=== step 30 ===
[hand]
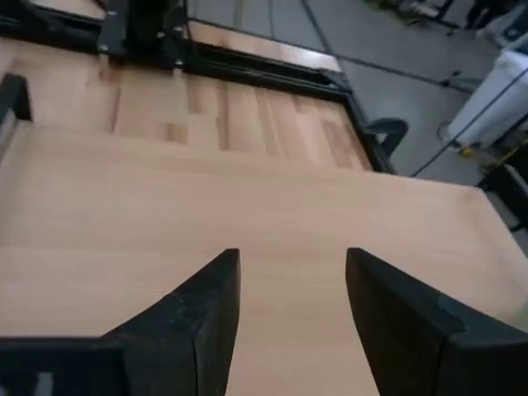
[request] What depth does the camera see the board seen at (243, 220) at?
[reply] That's 241 mm.
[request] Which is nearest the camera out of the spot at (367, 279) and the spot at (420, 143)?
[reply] It's the spot at (367, 279).
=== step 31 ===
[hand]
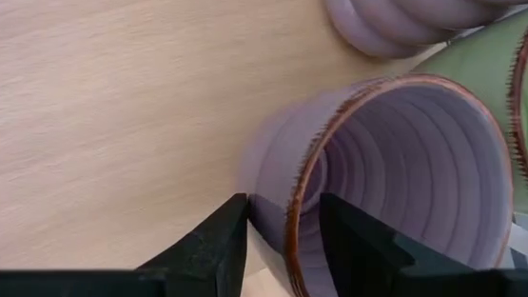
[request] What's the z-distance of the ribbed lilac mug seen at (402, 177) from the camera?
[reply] It's roughly 135 mm from the lens.
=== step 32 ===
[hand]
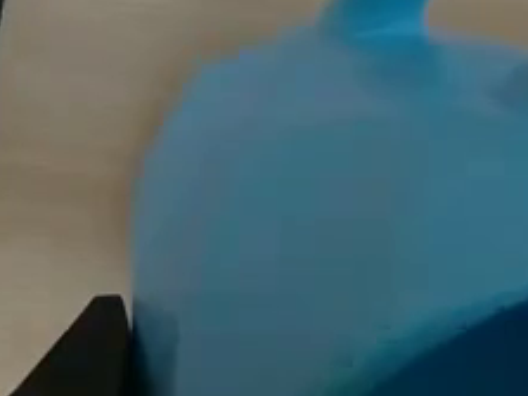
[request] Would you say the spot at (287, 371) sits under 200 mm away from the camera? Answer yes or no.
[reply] Yes.
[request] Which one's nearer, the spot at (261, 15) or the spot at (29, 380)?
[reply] The nearer one is the spot at (29, 380).
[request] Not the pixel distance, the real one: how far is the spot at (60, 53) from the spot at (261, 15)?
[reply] Just about 43 mm.
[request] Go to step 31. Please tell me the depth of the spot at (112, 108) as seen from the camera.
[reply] It's 175 mm away.
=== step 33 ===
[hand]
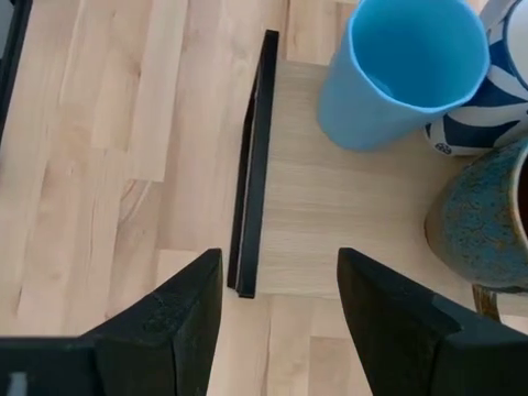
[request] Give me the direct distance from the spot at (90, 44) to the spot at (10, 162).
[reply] Straight line: 180 mm.
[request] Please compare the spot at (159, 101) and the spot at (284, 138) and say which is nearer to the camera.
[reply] Going with the spot at (284, 138).
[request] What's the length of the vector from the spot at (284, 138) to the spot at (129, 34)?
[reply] Just about 302 mm.
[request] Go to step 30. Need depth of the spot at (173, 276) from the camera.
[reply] Its depth is about 200 mm.
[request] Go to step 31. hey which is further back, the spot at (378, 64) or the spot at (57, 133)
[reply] The more distant is the spot at (378, 64).
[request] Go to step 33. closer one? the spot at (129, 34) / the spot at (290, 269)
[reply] The closer one is the spot at (290, 269).
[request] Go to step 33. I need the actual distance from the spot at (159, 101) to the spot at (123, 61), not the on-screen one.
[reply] Around 72 mm, point to point.
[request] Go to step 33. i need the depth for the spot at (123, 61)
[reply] Maybe 451 mm.
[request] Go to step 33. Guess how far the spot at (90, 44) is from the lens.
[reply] Somewhere near 450 mm.
